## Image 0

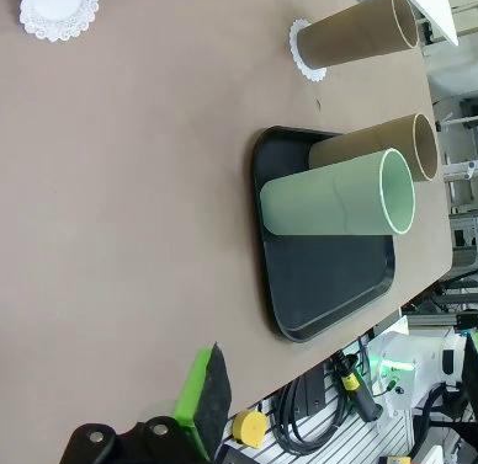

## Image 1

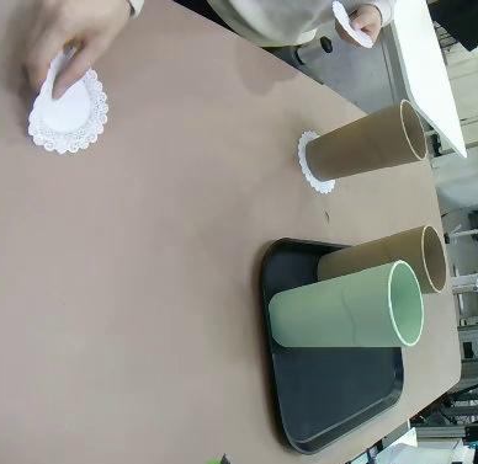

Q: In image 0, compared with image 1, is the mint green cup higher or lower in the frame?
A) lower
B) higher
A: B
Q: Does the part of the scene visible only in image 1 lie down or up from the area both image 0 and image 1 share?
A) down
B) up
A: B
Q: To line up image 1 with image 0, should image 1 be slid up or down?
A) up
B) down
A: A
